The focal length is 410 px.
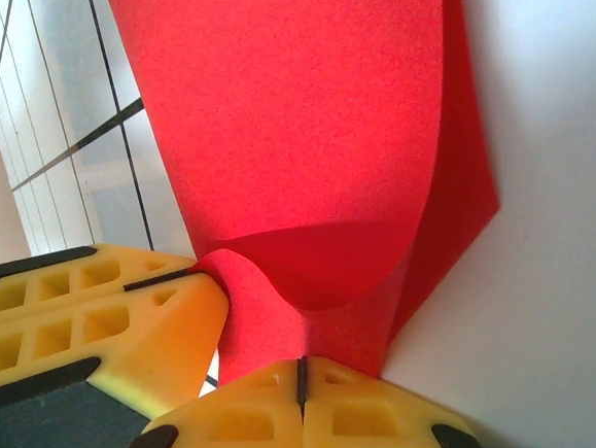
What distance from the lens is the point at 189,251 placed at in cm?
13.4

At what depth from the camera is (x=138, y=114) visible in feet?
0.46

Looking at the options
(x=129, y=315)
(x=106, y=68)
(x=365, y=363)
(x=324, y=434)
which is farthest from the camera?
(x=106, y=68)

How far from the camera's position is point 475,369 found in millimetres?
62

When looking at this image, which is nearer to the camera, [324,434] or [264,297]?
[324,434]

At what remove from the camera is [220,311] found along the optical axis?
11.5 cm

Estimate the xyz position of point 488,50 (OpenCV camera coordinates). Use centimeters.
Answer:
(2.3, -2.1, 5.0)

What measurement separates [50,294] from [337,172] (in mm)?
89

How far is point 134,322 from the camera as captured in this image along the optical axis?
0.10m

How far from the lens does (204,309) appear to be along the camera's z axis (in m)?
0.11

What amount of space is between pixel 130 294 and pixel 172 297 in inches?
0.46

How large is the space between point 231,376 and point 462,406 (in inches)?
3.16

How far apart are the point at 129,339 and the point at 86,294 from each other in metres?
0.02

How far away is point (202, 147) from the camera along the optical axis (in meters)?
0.11

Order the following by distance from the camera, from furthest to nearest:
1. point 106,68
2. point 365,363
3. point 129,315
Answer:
point 106,68, point 129,315, point 365,363

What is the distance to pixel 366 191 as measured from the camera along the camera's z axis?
0.07 m

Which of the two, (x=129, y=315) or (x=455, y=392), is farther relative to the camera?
(x=129, y=315)

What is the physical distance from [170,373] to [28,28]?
0.774 ft

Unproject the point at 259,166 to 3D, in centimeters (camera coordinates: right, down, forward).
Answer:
(-0.8, -1.3, 9.0)

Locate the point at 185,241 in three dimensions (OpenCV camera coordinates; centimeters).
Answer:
(-3.7, 0.6, 13.5)

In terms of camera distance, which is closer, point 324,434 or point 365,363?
point 324,434

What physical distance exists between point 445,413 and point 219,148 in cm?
7.5

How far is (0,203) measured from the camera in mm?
560
